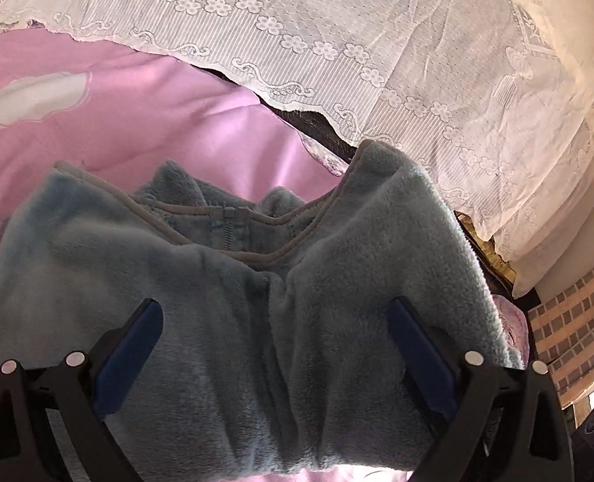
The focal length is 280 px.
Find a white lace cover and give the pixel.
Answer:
[322,22]

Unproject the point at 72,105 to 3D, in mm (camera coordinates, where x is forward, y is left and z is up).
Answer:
(210, 261, 156)

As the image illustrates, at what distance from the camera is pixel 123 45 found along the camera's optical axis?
334 millimetres

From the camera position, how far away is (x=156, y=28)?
0.357 metres

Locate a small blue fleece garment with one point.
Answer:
(206,325)

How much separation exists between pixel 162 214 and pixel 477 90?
2.061ft

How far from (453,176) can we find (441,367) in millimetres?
600

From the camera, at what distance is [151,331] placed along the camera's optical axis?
0.093 meters

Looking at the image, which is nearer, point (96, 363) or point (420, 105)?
point (96, 363)

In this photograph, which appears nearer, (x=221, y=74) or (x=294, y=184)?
(x=294, y=184)

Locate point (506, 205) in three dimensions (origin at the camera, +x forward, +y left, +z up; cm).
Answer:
(53.8, -53.1, 7.9)

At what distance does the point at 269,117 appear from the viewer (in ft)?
1.449

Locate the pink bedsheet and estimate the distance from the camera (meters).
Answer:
(55, 156), 0.169 meters

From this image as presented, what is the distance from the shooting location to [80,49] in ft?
0.908

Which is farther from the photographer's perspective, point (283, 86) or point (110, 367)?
point (283, 86)

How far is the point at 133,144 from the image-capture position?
24.4 cm

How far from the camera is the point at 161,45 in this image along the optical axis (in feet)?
1.231

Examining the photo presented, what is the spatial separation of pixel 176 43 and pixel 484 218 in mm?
797

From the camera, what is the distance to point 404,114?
1.663ft

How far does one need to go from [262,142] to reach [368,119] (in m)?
0.273
